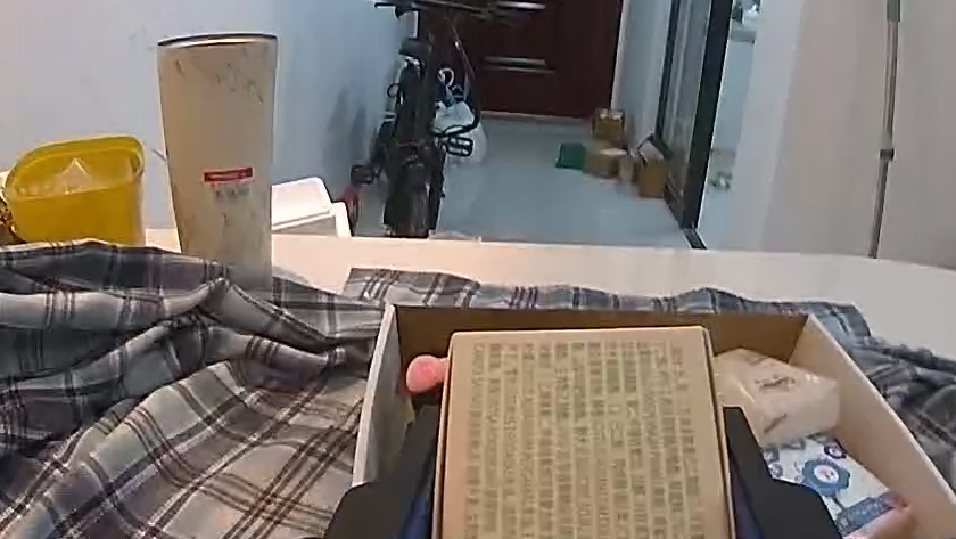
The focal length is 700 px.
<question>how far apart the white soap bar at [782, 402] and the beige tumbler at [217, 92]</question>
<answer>36.1 cm</answer>
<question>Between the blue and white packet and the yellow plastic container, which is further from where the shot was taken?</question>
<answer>The yellow plastic container</answer>
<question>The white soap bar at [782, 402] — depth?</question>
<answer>30.9 cm</answer>
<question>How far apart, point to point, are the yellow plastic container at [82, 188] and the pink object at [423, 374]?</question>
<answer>32.6 cm</answer>
